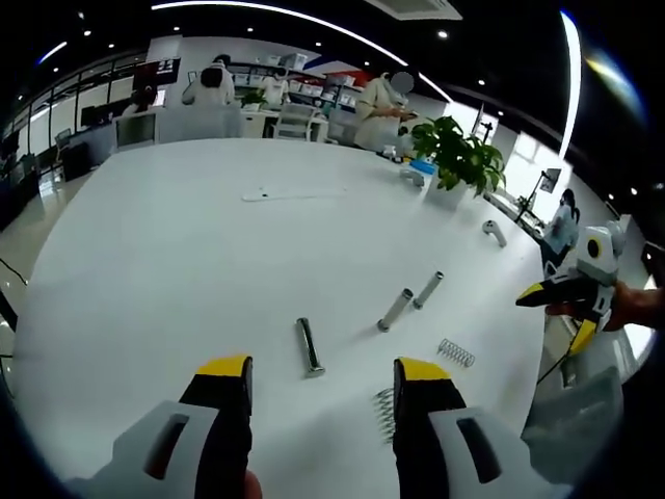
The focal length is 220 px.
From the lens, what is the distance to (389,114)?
1327mm

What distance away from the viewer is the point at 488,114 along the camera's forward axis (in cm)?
346.6

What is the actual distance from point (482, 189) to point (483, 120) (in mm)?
5555

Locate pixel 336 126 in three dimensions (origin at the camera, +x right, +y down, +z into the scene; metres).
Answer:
(0.107, -1.549, 2.235)

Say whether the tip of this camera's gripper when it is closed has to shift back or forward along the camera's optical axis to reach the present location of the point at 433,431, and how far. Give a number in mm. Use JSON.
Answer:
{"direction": "back", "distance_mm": 68}

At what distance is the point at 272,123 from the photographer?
2.499m

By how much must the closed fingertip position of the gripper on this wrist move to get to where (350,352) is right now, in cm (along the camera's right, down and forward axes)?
(2.0, 3.4, 8.7)

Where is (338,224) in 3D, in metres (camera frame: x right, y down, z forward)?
(0.020, -0.063, 0.393)

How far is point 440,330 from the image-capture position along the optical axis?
0.825 feet

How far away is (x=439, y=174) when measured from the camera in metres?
0.640

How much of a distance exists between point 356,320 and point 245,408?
17.6cm

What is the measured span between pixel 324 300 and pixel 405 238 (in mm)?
254

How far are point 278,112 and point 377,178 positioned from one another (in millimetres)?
2604

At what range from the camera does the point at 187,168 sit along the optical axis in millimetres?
449

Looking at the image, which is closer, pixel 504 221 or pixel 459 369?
pixel 459 369

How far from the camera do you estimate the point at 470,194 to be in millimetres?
1264

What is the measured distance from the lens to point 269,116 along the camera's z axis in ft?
7.947

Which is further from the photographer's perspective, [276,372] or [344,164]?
[344,164]

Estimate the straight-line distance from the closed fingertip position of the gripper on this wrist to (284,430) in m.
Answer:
0.084

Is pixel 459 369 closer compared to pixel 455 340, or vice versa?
pixel 459 369

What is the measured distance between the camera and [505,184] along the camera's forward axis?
0.603m

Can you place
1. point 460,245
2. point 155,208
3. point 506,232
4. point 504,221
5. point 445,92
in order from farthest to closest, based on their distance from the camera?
point 445,92
point 504,221
point 506,232
point 460,245
point 155,208

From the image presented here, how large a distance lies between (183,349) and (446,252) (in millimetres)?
490

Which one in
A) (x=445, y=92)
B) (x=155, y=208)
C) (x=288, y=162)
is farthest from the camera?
(x=445, y=92)

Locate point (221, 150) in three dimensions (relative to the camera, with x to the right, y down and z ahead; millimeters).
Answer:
(-354, -366, 615)

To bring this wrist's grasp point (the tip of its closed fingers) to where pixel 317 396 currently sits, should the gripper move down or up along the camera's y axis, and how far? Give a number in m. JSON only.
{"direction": "down", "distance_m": 0.058}

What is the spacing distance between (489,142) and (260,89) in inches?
208.17
